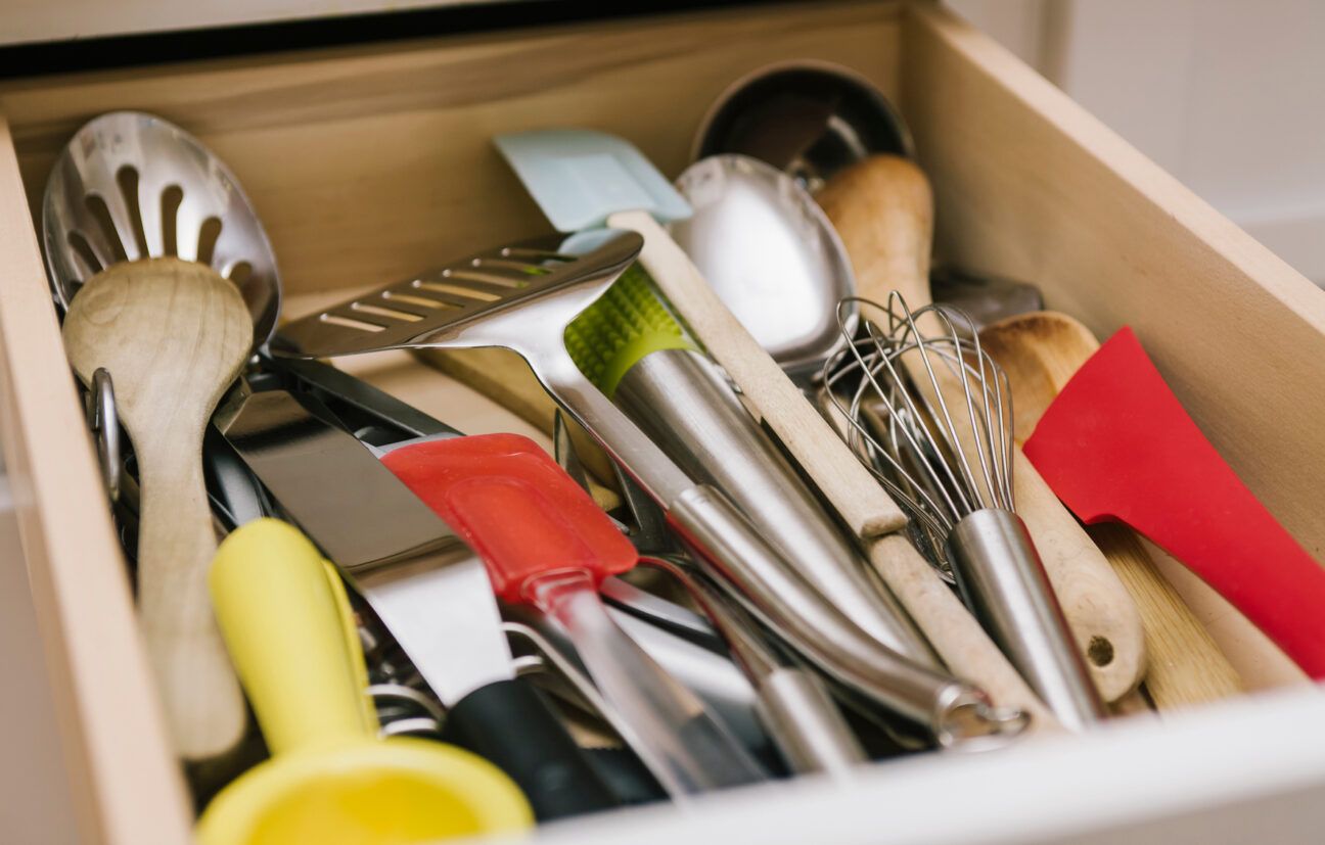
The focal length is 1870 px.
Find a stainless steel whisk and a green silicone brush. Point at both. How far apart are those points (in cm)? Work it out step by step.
Stainless steel whisk: at (956, 478), depth ≈ 70.9 cm
Green silicone brush: at (724, 443), depth ≈ 66.5 cm
Difference in the image plane ≈ 9.0 cm
Depth difference = 70.9 - 66.5 = 4.4 cm
Distance = sqrt(difference in the image plane^2 + depth difference^2) = sqrt(9.0^2 + 4.4^2) = 10.0 cm
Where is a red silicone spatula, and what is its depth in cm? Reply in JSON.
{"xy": [564, 585], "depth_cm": 59.9}
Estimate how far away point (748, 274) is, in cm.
82.1
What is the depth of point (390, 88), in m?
0.848
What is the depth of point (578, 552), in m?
0.609
